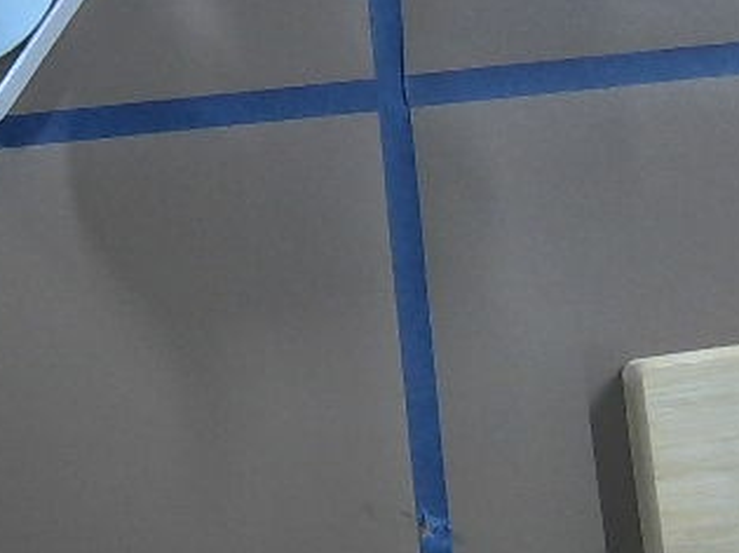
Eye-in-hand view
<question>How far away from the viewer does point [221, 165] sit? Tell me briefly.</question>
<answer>Estimated at 33.9 cm.</answer>
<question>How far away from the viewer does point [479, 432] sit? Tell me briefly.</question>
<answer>Estimated at 33.6 cm.</answer>
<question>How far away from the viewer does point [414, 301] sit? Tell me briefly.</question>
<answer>Estimated at 33.9 cm.</answer>
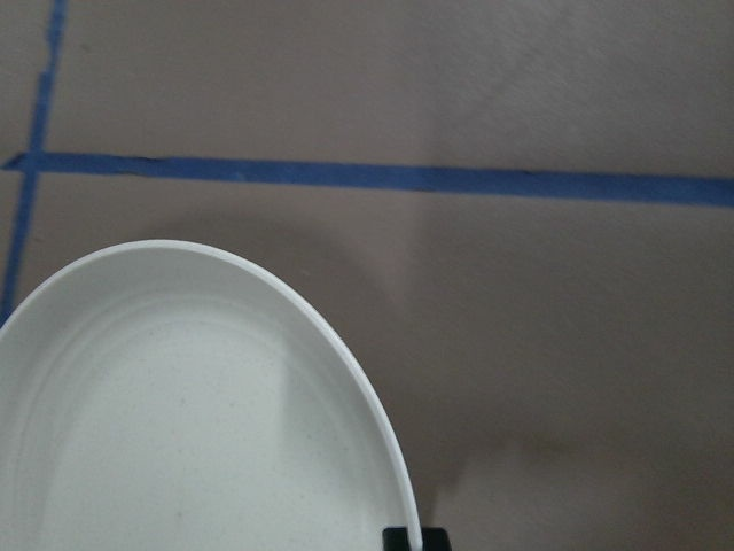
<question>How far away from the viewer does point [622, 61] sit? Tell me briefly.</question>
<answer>Estimated at 19.6 cm.</answer>
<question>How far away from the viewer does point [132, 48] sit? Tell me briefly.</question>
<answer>Estimated at 25.4 cm.</answer>
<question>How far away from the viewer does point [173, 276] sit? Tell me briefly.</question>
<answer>Estimated at 20.8 cm.</answer>
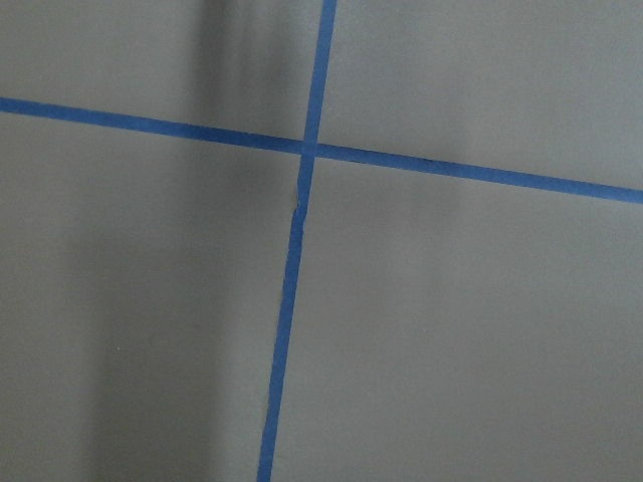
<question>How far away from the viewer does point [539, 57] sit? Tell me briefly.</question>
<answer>Estimated at 34.5 cm.</answer>
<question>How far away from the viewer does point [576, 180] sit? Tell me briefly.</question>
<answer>Estimated at 34.8 cm.</answer>
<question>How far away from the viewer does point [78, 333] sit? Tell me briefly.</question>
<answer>Estimated at 33.1 cm.</answer>
